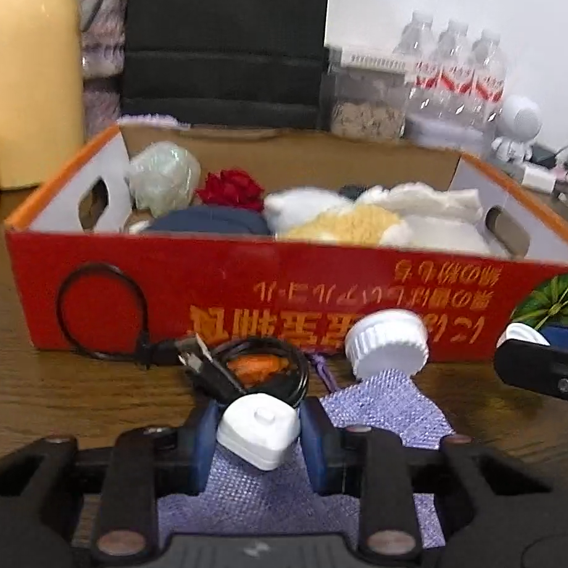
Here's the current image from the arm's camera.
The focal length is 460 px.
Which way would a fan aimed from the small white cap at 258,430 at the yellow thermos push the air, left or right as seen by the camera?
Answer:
left
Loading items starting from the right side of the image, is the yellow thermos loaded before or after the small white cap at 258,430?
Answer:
after
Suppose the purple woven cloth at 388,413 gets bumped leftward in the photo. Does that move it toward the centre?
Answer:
yes
